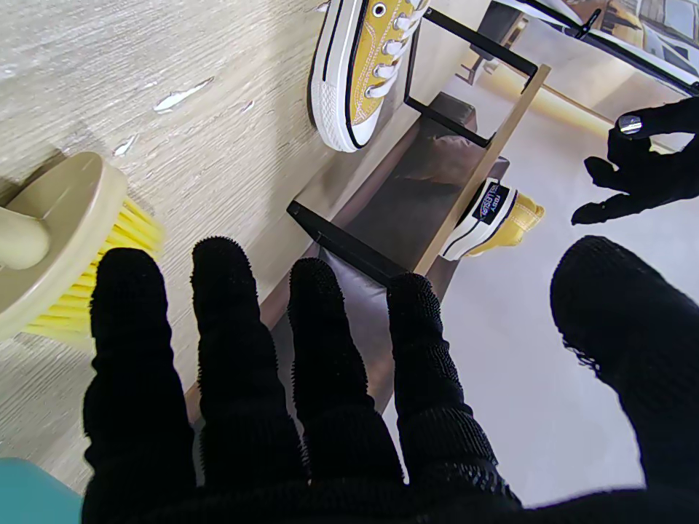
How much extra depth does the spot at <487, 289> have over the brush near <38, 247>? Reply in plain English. The depth of the spot at <487, 289> minus the depth of the brush near <38, 247> comes out to 20.0 inches.
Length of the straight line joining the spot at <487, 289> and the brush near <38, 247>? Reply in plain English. From the spot at <487, 289> to the brush near <38, 247> it is 24.0 inches.
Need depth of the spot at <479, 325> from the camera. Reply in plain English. The picture puts the spot at <479, 325> at a depth of 24.1 inches.
